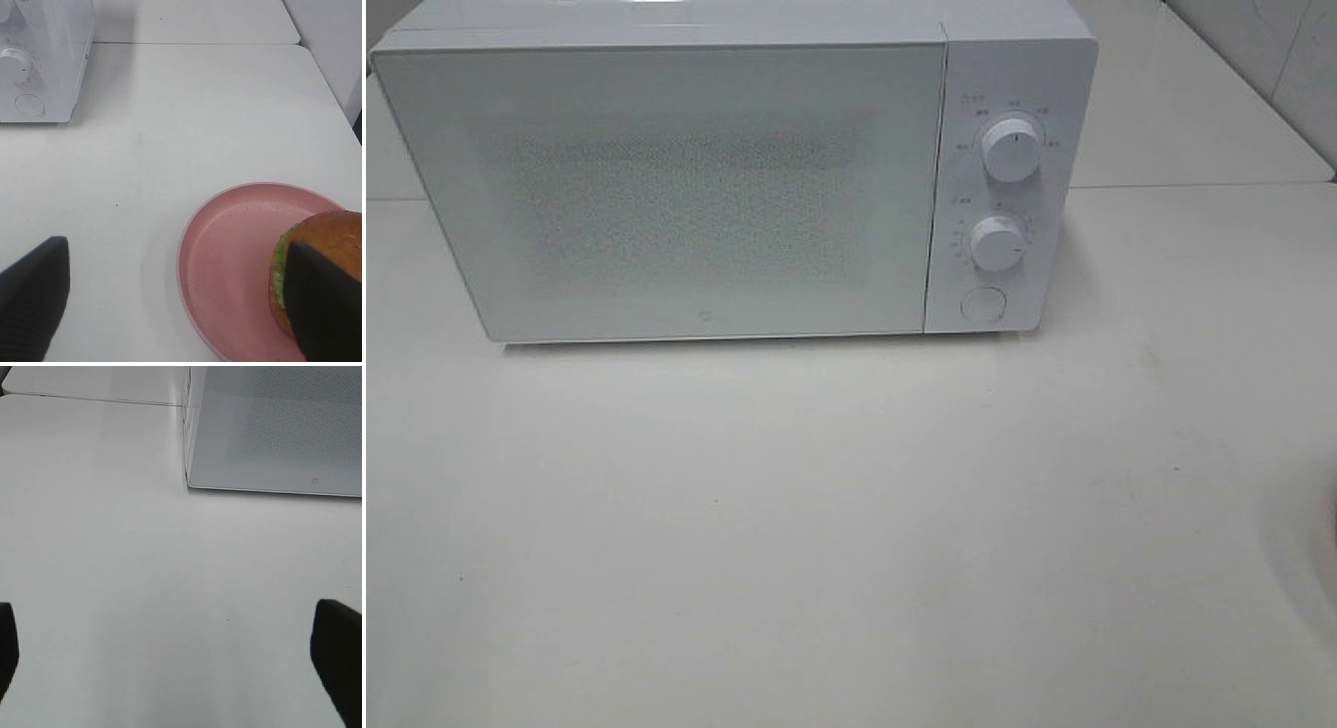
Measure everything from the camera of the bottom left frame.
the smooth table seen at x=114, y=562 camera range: 37.4cm
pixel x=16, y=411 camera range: 52.2cm
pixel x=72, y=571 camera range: 36.3cm
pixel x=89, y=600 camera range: 34.5cm
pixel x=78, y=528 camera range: 40.0cm
